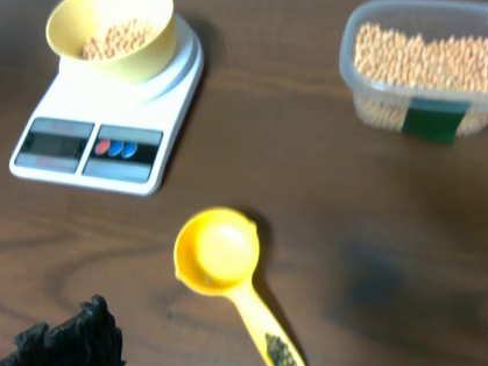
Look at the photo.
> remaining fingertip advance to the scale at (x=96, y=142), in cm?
27.2
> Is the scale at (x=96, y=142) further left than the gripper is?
Yes.
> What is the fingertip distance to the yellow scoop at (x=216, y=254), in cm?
21.9
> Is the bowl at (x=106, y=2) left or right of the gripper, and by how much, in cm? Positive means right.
-19.4
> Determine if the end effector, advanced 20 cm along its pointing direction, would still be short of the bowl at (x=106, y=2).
Yes.
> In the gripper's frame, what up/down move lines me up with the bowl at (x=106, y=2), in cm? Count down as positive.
-8.4
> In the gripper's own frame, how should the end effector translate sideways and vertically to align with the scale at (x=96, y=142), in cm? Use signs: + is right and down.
(-19.0, 3.9)
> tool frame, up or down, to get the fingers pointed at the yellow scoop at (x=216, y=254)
down
